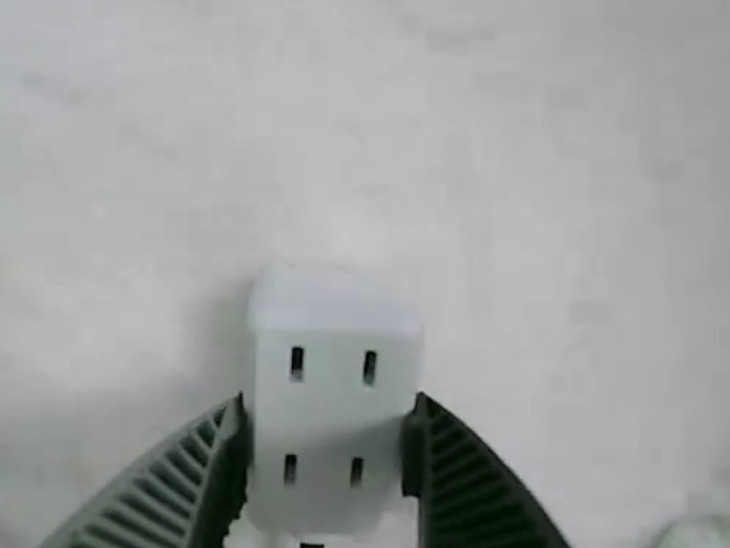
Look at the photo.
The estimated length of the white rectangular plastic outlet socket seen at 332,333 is forty-nine millimetres.
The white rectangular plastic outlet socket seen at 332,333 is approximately twenty-nine millimetres in width.
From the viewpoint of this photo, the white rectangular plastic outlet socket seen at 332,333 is one hundred eleven millimetres away.
